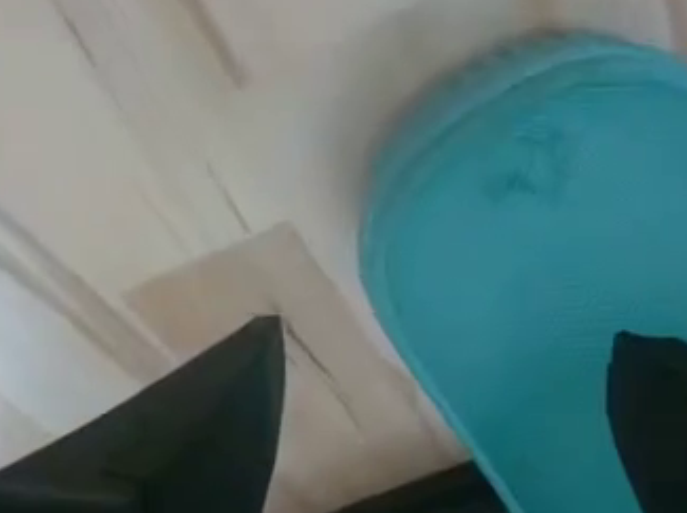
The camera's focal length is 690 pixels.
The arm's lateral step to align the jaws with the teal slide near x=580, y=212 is 3 centimetres to the right.
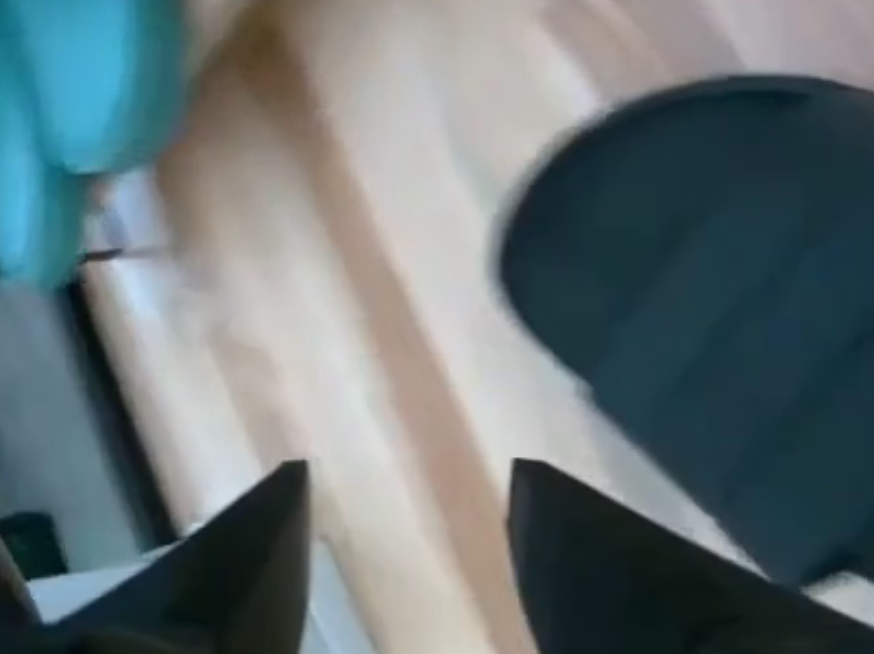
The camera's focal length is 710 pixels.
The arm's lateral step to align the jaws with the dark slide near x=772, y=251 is 8 centimetres to the right.
